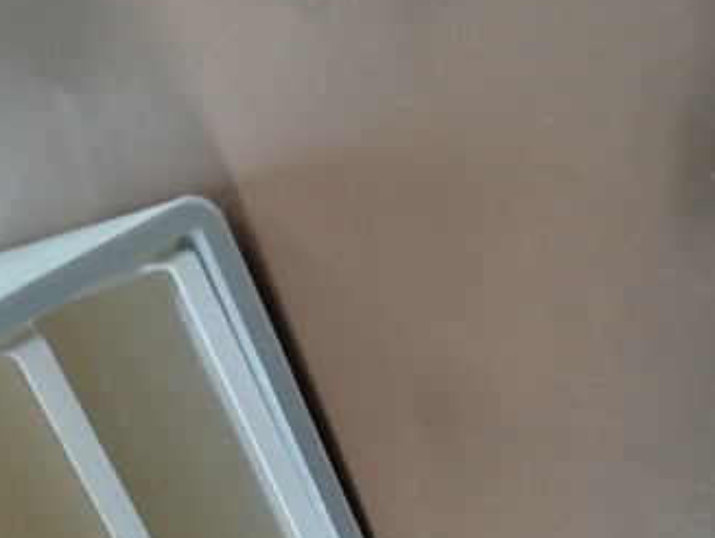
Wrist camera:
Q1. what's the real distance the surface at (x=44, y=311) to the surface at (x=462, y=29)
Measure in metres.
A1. 0.156 m

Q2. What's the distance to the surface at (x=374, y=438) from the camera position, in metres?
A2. 0.327 m

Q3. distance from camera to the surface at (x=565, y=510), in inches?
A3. 10.5 in

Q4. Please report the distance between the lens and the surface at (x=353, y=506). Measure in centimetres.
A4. 36.1 cm

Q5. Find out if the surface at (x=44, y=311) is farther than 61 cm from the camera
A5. No

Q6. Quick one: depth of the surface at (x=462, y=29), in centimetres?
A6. 22.0 cm

